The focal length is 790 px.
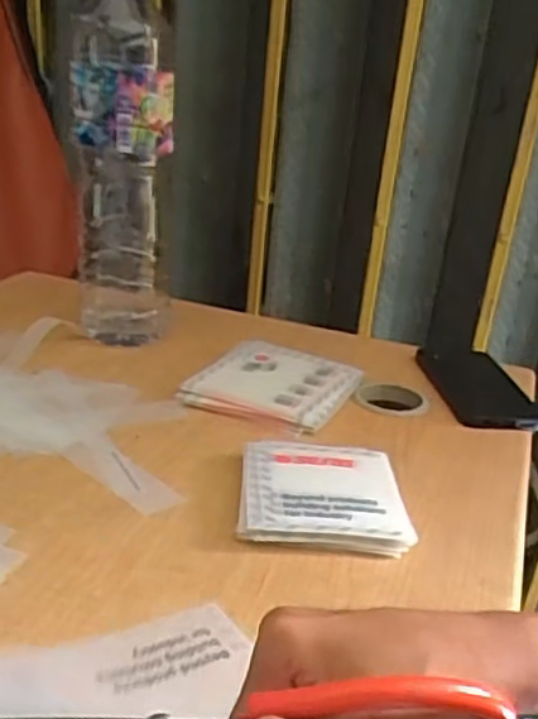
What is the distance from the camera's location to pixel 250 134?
3.727 ft

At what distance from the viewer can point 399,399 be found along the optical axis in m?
0.71

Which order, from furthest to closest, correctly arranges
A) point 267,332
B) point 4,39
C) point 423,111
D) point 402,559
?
point 423,111
point 4,39
point 267,332
point 402,559

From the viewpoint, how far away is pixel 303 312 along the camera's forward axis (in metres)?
1.21

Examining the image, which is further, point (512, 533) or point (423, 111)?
point (423, 111)

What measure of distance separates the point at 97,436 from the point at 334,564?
0.21m

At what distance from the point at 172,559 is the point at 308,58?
75.0cm

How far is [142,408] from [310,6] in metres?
0.59

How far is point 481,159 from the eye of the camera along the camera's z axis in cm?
113.7

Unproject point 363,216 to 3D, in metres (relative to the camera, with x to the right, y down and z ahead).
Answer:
(0.138, -0.202, 1.190)

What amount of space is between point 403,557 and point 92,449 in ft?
0.77

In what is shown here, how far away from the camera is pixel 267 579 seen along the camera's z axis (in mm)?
435

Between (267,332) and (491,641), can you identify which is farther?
(267,332)

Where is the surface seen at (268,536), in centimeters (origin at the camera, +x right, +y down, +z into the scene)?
(0.0, 10.6, 46.1)

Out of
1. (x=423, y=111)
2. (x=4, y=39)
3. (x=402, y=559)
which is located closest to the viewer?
(x=402, y=559)

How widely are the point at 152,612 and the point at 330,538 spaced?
0.12 meters

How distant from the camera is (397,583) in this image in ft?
1.46

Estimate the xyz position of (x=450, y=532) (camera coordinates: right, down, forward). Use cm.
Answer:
(11.6, 11.1, 49.4)

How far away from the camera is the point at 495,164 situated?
1150mm

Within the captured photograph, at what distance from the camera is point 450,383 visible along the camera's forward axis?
813 mm

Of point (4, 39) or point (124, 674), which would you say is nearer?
point (124, 674)

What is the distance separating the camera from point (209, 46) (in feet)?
3.51

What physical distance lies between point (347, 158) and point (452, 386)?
1.476ft
